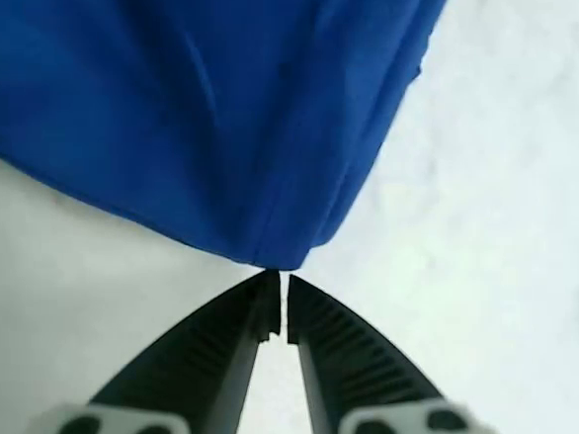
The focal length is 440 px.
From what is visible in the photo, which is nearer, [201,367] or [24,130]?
[201,367]

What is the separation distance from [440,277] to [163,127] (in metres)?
0.096

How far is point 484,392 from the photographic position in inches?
5.78

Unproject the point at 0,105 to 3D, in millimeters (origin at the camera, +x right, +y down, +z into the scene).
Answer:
(-82, -32, 129)

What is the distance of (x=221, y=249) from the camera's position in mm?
137

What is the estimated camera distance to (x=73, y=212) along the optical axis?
0.133 metres

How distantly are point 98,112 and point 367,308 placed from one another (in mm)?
100

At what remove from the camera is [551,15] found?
0.411 ft

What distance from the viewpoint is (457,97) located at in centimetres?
12.9

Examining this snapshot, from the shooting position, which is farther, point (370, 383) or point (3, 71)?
point (3, 71)

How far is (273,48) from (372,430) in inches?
4.06

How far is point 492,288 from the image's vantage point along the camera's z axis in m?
0.140

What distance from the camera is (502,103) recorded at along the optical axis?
12.9cm

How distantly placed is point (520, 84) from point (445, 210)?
42 millimetres

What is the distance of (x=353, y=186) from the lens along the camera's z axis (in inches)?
5.24

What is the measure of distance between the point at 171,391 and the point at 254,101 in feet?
0.274

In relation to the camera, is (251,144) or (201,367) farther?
(251,144)

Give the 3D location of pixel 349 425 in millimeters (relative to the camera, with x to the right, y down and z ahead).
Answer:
(10, 33, 71)

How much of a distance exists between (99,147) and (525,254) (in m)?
0.133

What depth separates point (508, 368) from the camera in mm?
145

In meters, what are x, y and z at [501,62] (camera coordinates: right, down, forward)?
(0.061, -0.044, 0.127)
